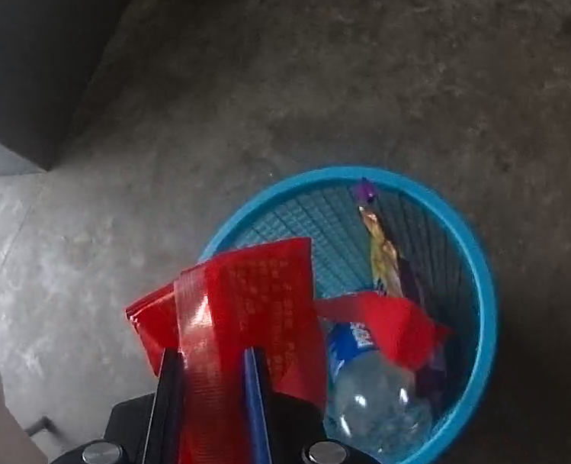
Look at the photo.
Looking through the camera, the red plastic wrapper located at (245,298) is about 14 centimetres away.
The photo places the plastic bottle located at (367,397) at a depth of 30 centimetres.
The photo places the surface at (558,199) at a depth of 48 centimetres.
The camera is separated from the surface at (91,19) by 101 centimetres.
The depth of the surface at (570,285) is 44 centimetres.
